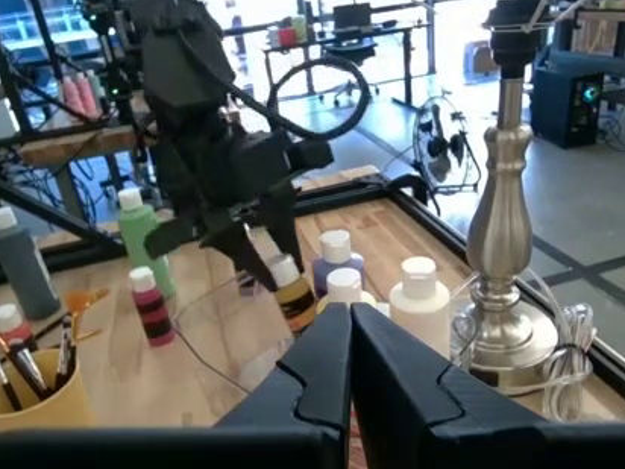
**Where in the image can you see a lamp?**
508,217

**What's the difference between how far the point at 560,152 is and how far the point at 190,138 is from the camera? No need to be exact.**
About 2.9 metres further away.

